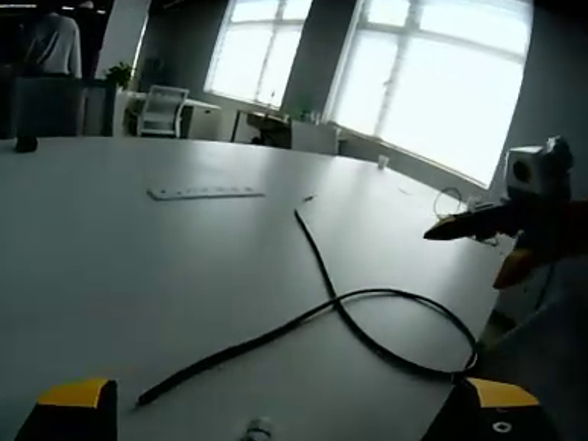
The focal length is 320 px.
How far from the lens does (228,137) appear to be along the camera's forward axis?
13.611 ft

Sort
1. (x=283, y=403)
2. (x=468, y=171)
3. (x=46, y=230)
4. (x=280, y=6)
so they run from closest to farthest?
(x=283, y=403) → (x=46, y=230) → (x=468, y=171) → (x=280, y=6)

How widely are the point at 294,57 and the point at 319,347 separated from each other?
384.3cm

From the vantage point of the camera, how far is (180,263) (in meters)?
0.41

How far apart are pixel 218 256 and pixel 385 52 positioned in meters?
3.07

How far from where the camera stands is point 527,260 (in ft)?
0.90

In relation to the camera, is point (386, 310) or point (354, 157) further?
point (354, 157)

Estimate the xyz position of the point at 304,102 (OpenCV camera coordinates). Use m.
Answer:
(0.123, -1.328, 3.459)

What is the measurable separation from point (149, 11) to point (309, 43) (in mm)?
4746

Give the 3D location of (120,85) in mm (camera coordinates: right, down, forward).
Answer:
(-2098, -1687, 3294)

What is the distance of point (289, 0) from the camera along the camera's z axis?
3635mm

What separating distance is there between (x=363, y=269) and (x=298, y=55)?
3.58m

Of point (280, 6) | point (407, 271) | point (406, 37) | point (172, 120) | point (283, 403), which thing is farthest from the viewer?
point (280, 6)

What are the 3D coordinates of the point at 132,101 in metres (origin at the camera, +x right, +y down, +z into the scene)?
(-1.909, -1.461, 3.330)

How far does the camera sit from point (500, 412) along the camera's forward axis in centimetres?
7.0

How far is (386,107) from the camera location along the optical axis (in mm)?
2841

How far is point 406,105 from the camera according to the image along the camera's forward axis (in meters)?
2.70

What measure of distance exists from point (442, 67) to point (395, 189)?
174.3cm

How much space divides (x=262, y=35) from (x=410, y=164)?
9.541 ft

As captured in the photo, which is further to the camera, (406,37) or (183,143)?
(406,37)

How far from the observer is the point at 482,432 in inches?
2.47

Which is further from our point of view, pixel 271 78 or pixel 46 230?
pixel 271 78

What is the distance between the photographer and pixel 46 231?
0.36 m
